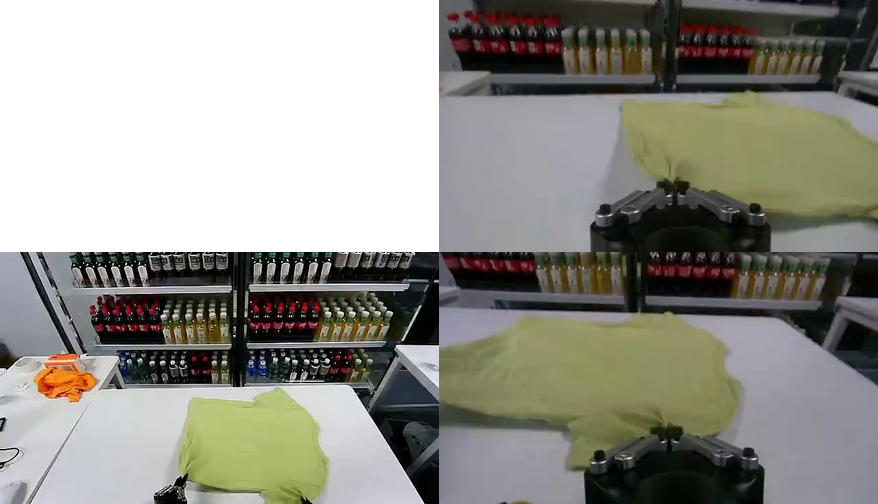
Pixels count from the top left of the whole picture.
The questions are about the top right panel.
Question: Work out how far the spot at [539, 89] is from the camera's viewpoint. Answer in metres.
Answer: 1.240 m

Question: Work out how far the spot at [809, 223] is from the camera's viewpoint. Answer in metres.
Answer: 0.258 m

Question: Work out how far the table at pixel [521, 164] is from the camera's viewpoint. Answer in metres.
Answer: 0.328 m

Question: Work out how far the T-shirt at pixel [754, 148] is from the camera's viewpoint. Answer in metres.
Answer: 0.409 m

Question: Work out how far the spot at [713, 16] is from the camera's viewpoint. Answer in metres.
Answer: 1.374 m

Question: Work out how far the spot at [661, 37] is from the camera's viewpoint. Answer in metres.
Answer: 1.007 m

